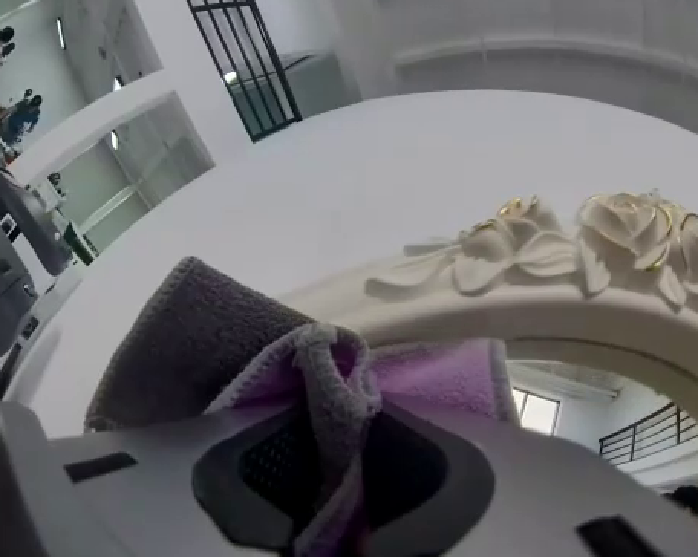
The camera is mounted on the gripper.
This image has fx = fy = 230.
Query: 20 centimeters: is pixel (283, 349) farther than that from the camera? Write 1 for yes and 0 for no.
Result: 0
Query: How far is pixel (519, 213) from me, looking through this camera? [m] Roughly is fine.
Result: about 0.10 meters
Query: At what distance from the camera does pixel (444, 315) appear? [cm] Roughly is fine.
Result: about 10 centimeters
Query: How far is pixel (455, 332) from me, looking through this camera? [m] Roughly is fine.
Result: about 0.10 meters
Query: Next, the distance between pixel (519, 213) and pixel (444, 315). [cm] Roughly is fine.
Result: about 7 centimeters
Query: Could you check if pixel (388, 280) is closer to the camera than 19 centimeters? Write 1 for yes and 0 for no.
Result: 1
